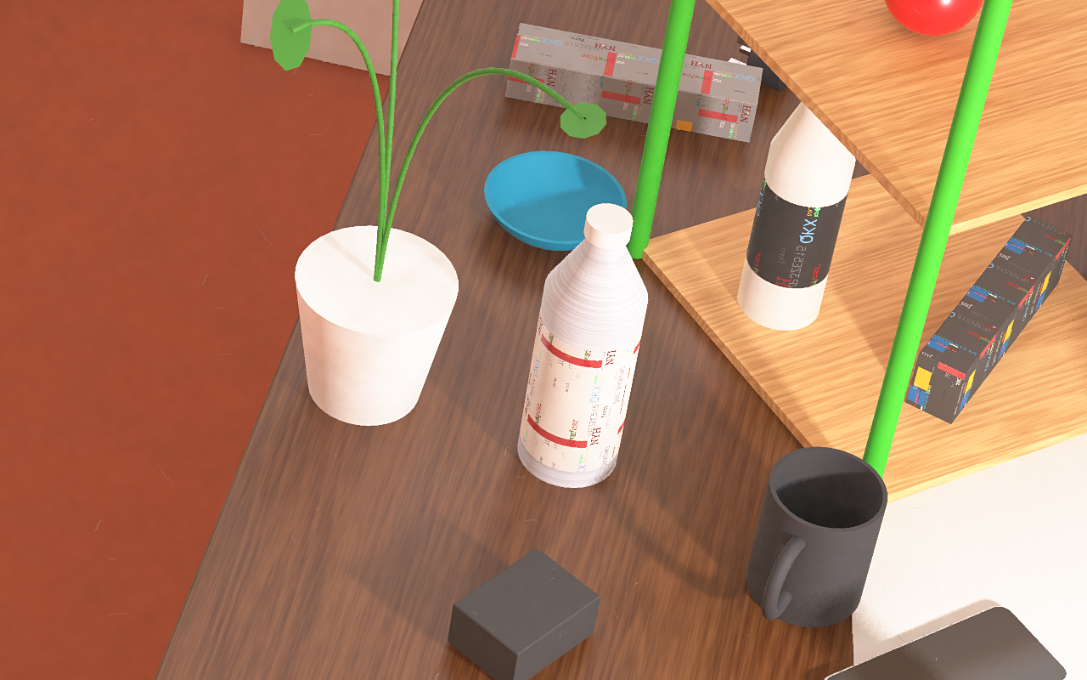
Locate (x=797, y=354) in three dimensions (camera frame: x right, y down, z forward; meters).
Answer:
(0.180, 0.010, 2.331)

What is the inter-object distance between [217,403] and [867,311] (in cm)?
102.6

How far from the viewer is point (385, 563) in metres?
2.14

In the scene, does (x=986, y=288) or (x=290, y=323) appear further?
(x=290, y=323)

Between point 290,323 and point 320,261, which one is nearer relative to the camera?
point 320,261

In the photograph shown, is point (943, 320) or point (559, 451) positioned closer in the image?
point (559, 451)

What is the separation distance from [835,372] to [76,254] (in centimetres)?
125.7

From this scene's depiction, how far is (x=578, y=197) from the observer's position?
2434mm

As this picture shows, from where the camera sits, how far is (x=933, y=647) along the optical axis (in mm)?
2135

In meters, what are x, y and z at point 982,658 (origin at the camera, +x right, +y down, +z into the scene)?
(0.285, 0.206, 2.133)

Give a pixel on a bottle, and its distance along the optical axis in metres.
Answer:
(584,356), 2.136 metres

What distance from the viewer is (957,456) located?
227.2 centimetres

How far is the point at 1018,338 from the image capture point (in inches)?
93.44

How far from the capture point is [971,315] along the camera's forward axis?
2.31 metres

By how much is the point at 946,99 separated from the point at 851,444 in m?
0.26

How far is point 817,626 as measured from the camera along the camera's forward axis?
84.47 inches

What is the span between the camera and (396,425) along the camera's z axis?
2239 mm

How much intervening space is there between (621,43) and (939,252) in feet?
1.74
